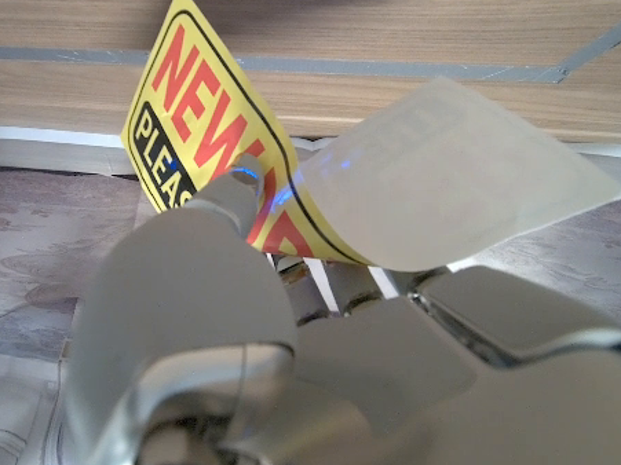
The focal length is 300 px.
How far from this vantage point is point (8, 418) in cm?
32.9

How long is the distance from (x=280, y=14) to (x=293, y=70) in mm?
63

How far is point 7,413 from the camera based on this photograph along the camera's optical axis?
331 mm

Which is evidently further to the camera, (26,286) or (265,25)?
(26,286)

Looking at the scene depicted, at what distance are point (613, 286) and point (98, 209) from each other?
2.168ft

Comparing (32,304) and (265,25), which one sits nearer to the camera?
(265,25)

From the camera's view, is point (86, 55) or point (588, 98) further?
point (588, 98)

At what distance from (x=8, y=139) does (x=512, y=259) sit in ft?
2.27

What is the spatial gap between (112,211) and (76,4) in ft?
0.86

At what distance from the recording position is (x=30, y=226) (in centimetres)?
38.0

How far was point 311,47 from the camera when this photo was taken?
0.24 metres

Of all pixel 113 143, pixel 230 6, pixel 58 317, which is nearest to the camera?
pixel 230 6

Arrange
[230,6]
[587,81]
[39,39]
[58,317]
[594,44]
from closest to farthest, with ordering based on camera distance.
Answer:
[230,6], [39,39], [594,44], [587,81], [58,317]

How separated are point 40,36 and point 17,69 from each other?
0.249 feet

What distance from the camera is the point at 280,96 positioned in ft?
1.03

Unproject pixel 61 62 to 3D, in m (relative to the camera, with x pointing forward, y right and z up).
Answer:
(0.248, -0.224, 0.141)

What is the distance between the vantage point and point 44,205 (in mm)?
385

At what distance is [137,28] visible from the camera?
8.38 inches

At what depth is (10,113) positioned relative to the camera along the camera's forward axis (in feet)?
1.12

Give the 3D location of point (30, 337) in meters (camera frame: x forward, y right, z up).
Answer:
(0.355, -0.379, -0.131)

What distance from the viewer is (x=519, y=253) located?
16.49 inches

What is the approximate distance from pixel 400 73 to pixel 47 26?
0.28 metres

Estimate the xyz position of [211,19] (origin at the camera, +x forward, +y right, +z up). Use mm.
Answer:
(208, -70, 135)
